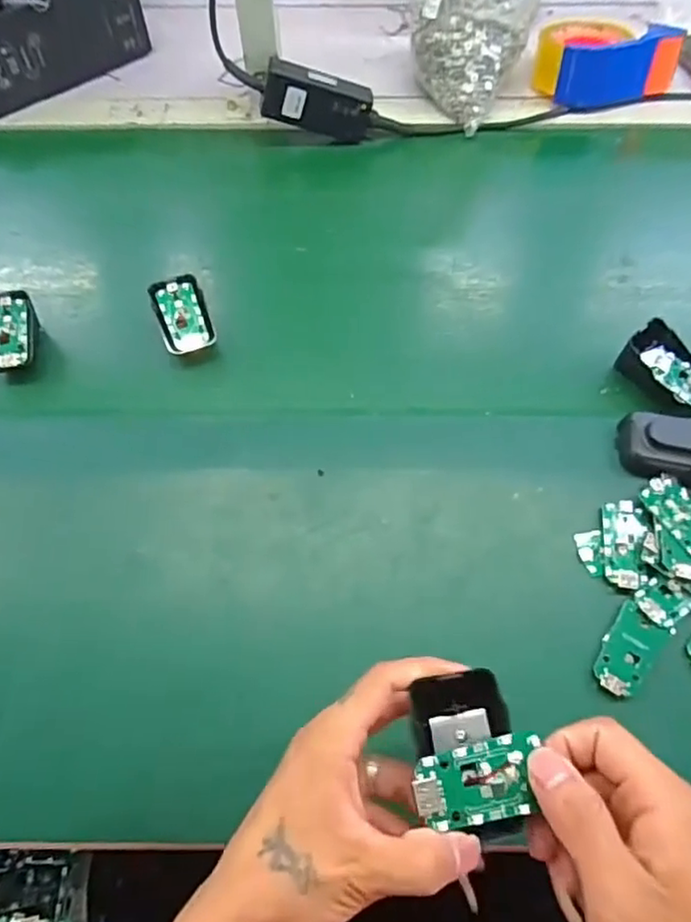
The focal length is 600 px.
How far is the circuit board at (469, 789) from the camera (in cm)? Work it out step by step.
Endpoints: (413, 779), (539, 747)
True span: about 5.7 cm
Apparent span = sqrt((539 - 413)^2 + (779 - 747)^2) = 130 px
Distance = focal length * true span / apparent span = 600 * 5.7 / 130 = 26.3 cm
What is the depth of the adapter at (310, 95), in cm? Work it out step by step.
Endpoints: (264, 86), (370, 119)
True span: about 11.9 cm
Apparent span = sqrt((370 - 264)^2 + (119 - 86)^2) = 111 px
Distance = focal length * true span / apparent span = 600 * 11.9 / 111 = 64.3 cm
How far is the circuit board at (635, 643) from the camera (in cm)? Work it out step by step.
Endpoints: (647, 619), (603, 690)
True span: about 5.6 cm
Apparent span = sqrt((647 - 603)^2 + (690 - 619)^2) = 84 px
Distance = focal length * true span / apparent span = 600 * 5.6 / 84 = 40.0 cm
